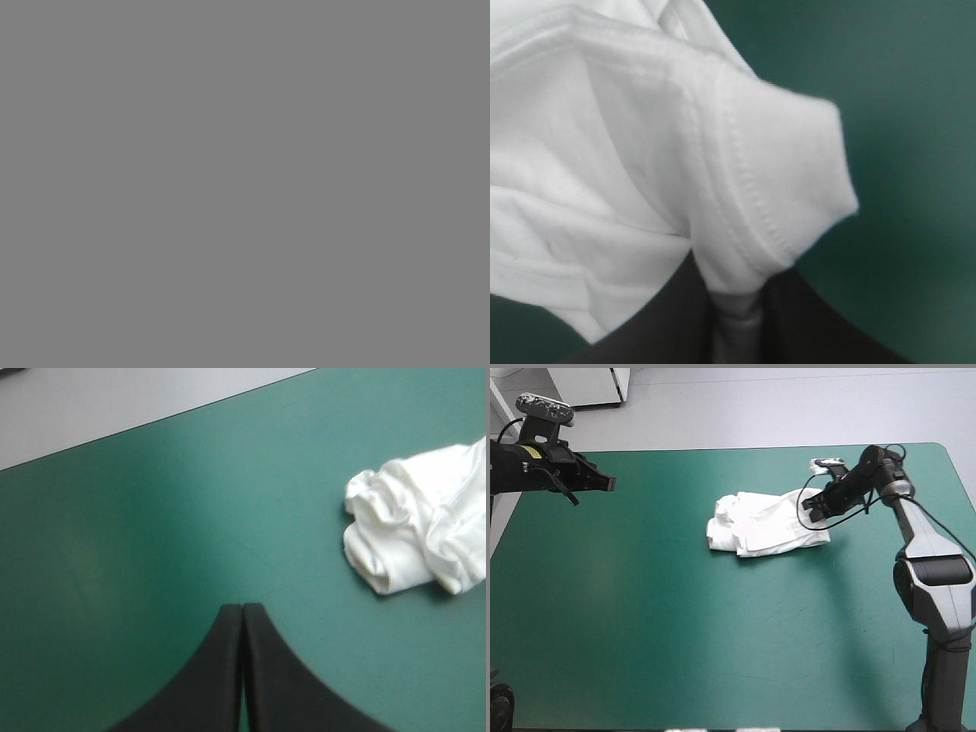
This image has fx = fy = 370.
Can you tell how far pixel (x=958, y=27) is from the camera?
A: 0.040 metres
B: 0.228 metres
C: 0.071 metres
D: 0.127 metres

D: 0.127 metres

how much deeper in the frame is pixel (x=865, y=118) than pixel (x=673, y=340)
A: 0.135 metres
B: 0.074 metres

B: 0.074 metres

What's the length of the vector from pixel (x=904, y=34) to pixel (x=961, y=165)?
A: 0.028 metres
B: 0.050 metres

B: 0.050 metres

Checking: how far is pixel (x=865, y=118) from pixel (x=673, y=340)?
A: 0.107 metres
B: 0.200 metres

A: 0.107 metres

